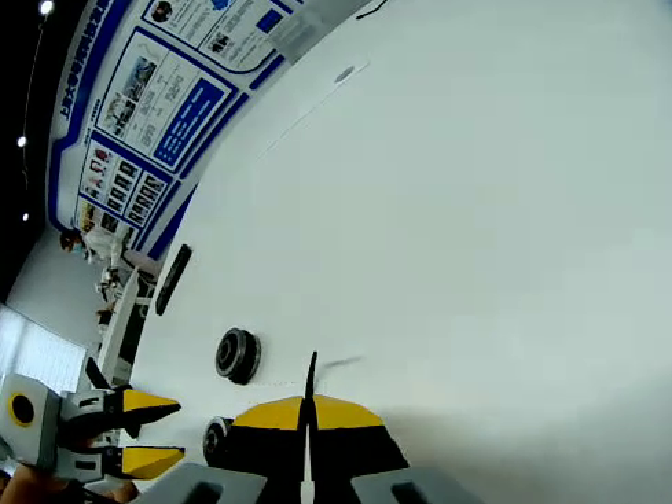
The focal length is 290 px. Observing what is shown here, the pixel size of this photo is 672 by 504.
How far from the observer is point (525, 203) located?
0.385 feet

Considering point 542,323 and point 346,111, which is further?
point 346,111

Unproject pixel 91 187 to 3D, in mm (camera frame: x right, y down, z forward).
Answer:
(-2680, -755, 2319)

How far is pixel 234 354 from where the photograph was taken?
0.200 metres

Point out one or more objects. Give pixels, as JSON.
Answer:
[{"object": "ring", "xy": [311, 379]}]

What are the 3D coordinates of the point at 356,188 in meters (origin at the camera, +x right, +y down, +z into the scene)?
(0.017, -0.049, 0.224)

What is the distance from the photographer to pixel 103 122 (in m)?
1.813

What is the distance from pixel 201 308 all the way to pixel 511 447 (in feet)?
1.211

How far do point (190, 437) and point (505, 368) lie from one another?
0.283 metres

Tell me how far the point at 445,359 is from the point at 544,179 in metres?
0.099

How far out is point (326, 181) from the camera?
26.5 cm

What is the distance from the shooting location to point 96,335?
8.994ft

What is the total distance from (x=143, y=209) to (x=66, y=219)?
145.3 centimetres

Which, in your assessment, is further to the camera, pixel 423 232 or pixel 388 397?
pixel 423 232

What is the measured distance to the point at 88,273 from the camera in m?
2.963

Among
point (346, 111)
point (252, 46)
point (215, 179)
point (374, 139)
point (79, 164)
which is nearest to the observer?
point (374, 139)

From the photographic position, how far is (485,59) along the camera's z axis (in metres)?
0.181

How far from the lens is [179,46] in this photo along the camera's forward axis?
149.1cm
